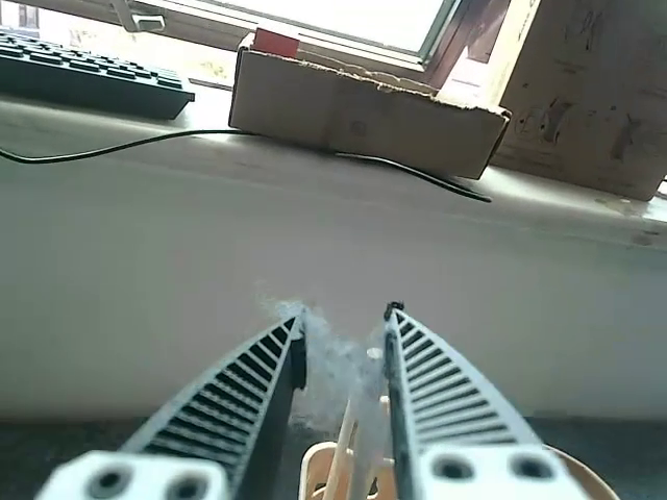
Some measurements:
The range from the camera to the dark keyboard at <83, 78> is 27.4 cm.
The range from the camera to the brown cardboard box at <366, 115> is 30.9 cm.
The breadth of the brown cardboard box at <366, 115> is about 4.9 cm.
